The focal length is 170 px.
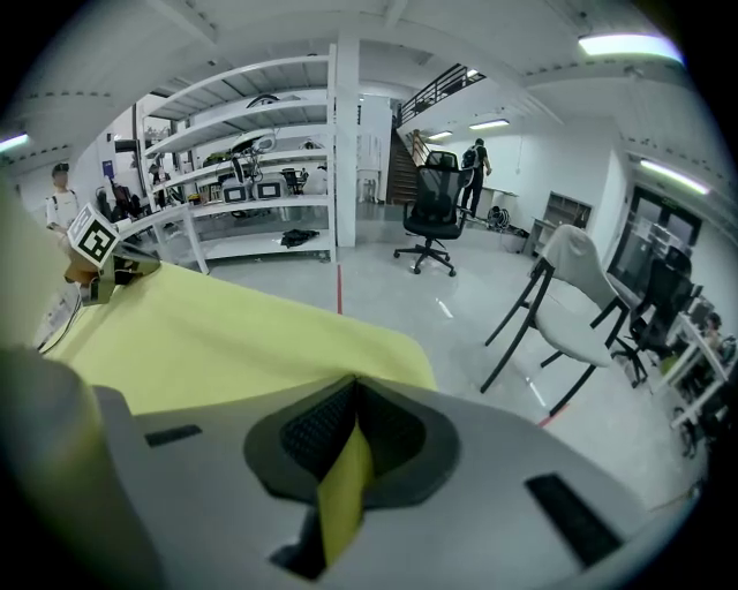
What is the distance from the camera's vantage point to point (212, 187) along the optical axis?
2.687 meters

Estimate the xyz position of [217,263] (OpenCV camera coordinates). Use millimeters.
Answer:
(-1674, -373, 1726)

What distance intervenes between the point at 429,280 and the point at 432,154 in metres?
1.317

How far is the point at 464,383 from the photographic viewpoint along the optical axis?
735 millimetres

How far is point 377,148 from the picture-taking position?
315.5 cm

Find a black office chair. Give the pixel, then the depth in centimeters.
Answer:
[435,212], 166.6 centimeters

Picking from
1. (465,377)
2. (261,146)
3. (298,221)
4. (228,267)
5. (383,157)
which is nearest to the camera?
(465,377)

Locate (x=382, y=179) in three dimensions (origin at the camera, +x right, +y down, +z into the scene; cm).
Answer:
(52.9, -254.4, 340.6)

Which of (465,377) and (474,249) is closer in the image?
(465,377)

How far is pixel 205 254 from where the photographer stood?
5.088 feet

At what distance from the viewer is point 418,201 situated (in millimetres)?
1672

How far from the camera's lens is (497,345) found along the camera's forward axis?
0.916 m

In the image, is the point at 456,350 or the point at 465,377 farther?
the point at 456,350

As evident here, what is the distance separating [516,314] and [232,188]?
2819 millimetres

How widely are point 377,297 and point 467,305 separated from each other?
0.722 m

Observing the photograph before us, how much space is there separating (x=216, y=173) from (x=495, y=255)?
12.379 feet

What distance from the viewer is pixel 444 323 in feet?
3.563

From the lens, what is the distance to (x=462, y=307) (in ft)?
4.036
